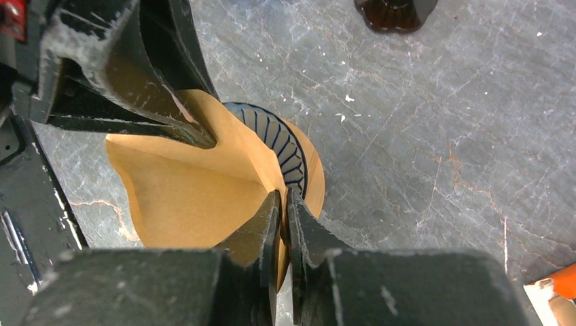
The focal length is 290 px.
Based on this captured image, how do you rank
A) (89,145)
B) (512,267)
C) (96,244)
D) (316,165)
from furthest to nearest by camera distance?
(89,145) > (96,244) > (512,267) > (316,165)

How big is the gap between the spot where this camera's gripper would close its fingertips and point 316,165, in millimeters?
76

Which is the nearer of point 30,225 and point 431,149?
point 431,149

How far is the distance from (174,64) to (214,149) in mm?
53

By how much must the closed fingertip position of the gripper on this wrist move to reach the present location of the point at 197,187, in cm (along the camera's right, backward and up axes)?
(-5.1, -2.4, 0.3)

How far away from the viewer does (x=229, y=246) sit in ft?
0.264

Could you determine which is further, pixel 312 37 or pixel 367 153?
pixel 312 37

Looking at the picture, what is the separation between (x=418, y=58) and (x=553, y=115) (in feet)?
0.517

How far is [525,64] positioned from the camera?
1.096ft

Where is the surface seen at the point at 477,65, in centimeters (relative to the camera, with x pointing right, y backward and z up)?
(22.2, -33.9, 11.5)

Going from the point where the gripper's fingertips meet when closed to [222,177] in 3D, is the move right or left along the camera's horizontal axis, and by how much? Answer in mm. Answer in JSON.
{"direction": "left", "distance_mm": 37}

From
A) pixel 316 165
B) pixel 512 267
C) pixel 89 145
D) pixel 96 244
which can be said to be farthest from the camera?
pixel 89 145

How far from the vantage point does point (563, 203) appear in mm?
305

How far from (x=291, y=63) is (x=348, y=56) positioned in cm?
7.0

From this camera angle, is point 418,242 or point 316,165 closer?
point 316,165

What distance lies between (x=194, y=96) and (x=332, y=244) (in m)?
0.105

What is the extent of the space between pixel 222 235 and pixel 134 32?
112 millimetres

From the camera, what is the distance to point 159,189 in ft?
0.565

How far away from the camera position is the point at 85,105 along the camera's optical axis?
12.5cm

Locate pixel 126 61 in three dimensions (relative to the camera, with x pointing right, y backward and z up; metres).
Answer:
(-0.049, -0.089, 0.031)

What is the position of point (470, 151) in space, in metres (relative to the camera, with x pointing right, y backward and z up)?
(0.203, -0.322, 0.014)

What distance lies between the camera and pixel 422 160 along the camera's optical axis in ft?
1.067

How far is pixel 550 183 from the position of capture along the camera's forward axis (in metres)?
0.310

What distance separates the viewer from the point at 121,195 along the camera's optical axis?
13.71 inches

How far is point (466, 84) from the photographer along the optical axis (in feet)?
1.102

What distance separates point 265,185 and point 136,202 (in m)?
0.077

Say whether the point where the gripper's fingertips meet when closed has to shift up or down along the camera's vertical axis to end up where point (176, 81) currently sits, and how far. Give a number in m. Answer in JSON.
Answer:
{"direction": "up", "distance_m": 0.056}
